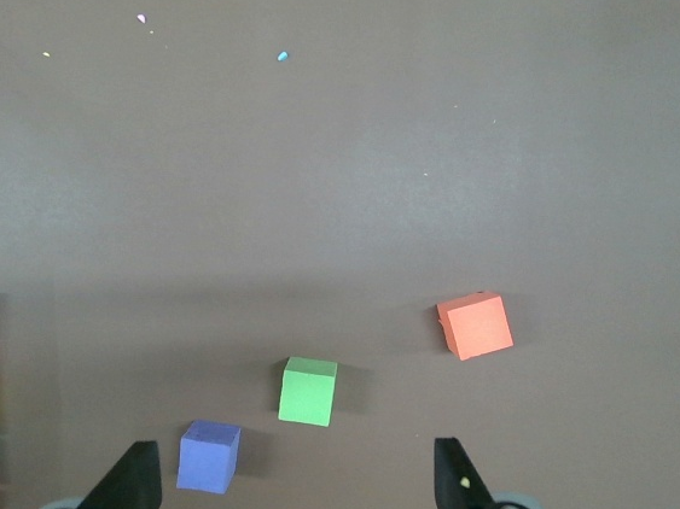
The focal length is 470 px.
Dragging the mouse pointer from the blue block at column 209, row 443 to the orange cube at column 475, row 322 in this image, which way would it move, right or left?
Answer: right
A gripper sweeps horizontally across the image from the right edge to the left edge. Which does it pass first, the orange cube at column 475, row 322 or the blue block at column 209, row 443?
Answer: the orange cube
